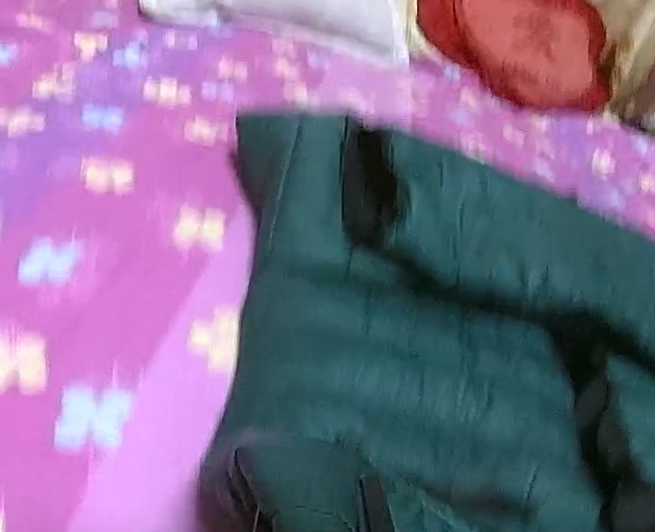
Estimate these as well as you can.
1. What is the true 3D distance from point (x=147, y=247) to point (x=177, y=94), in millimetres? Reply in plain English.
The distance is about 234 mm.
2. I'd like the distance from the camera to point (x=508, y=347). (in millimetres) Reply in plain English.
Roughly 341 mm from the viewpoint.
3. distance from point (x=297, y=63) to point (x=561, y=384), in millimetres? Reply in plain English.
About 513 mm apart.
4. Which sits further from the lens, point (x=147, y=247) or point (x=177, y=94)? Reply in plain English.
Point (x=177, y=94) is deeper.
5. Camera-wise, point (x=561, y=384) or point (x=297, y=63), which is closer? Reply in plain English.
Point (x=561, y=384) is the nearer one.
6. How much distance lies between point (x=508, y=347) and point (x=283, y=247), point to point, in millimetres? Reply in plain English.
About 155 mm.
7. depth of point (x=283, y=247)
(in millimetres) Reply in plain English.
330 mm or so.
